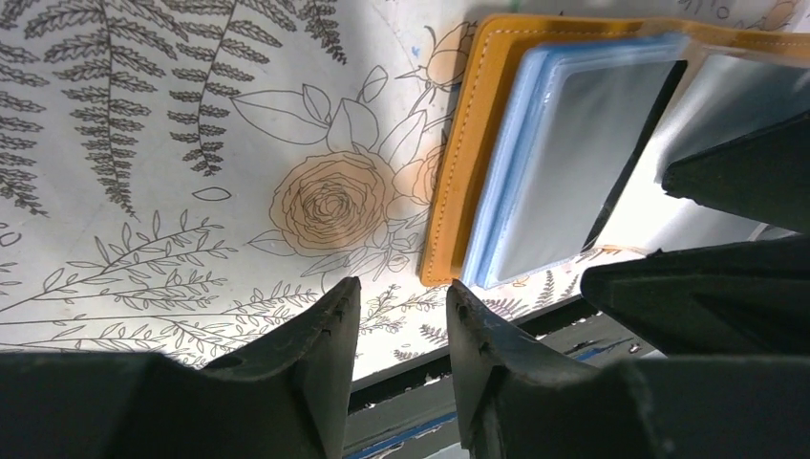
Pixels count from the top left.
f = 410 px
Prompt: Suppose the picture is spun 180°: on which side of the white leaf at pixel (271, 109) does the wallet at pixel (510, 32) land, left or right?
1. right
2. left
Response: 2. left

Prompt: When pixel columns are numbered from the right, which object has the smaller column index, the white leaf or the wallet?
1. the wallet
2. the white leaf
Response: 1. the wallet

Prompt: If the photo were read like a map with north at the top, which of the wallet or the white leaf would be further north?
1. the white leaf
2. the wallet
Response: 2. the wallet

